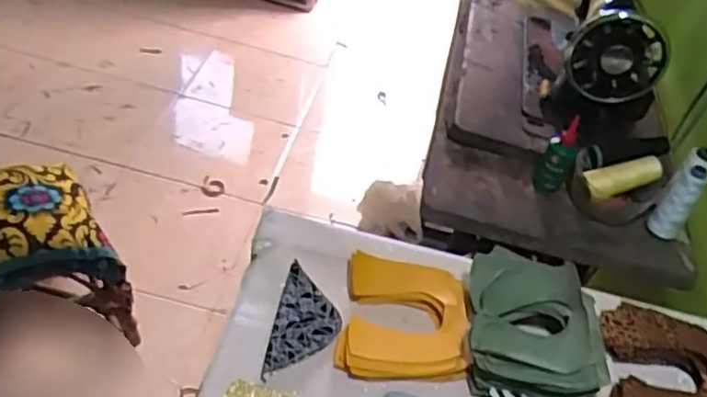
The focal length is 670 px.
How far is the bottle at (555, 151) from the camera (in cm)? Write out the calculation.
Opposite edges: (579, 117), (535, 189)
True size ≈ 12.2 cm
Size in the image = √((579 − 535)² + (189 − 117)²) = 84 px
Distance from the camera = focal length × true size ÷ size in the image = 670 × 12.2 ÷ 84 = 97.3 cm
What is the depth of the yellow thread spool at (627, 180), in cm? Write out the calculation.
Opposite edges: (587, 187), (663, 169)
True size ≈ 11.0 cm
Size in the image = √((663 − 587)² + (187 − 169)²) = 78 px
Distance from the camera = focal length × true size ÷ size in the image = 670 × 11.0 ÷ 78 = 94.5 cm
